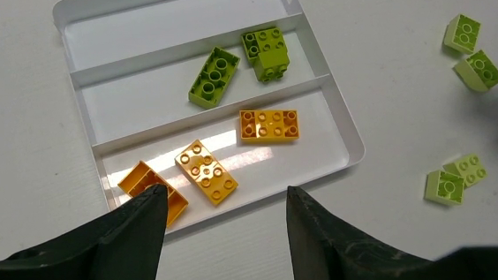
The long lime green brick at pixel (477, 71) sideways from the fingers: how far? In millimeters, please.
Approximately 304 mm right.

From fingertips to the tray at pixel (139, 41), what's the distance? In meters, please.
The fingertips are 0.304 m from the tray at pixel (139, 41).

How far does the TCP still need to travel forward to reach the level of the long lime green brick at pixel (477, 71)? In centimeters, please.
Around 27.5 cm to go.

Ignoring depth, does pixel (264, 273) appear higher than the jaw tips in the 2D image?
No.

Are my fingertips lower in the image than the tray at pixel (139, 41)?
Yes.

